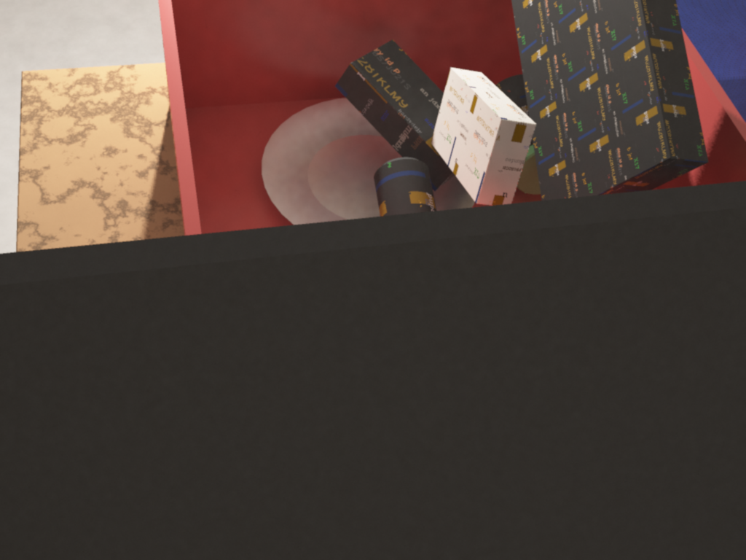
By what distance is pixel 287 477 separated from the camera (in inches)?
26.12

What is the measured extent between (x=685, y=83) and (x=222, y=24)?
1.726 feet

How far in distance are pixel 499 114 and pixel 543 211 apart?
38.0 cm

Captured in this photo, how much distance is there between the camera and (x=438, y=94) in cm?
107.4

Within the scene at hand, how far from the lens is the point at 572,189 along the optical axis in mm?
961

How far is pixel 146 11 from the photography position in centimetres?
268.1

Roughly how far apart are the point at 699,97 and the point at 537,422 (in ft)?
1.732

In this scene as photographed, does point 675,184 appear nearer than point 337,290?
No

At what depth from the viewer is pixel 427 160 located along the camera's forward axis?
1032mm

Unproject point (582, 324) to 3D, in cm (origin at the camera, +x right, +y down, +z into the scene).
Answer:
(13.5, 2.9, 58.0)

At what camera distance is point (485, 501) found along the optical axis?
0.781 m

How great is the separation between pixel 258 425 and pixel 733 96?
7.194 ft

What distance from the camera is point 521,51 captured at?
3.442ft

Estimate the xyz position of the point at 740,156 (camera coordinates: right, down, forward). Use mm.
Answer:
(392, -132, 962)

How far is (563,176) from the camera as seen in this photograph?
97.6cm

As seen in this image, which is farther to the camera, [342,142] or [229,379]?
[342,142]
